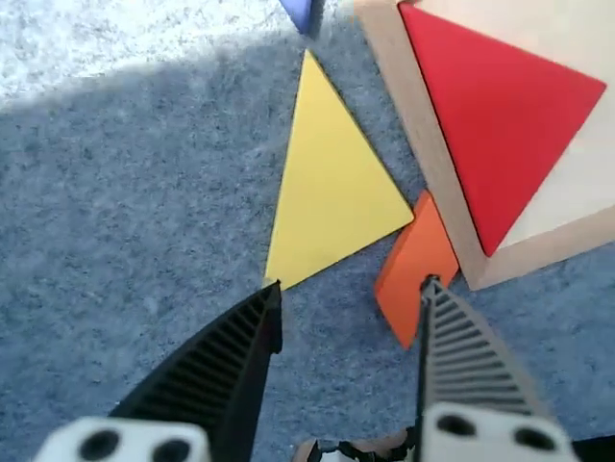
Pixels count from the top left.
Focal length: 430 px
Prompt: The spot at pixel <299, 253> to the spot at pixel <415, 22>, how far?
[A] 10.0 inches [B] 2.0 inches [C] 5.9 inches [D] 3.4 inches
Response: D

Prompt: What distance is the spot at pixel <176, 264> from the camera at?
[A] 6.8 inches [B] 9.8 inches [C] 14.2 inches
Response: A

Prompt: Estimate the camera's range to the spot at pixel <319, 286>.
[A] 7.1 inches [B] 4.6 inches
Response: A

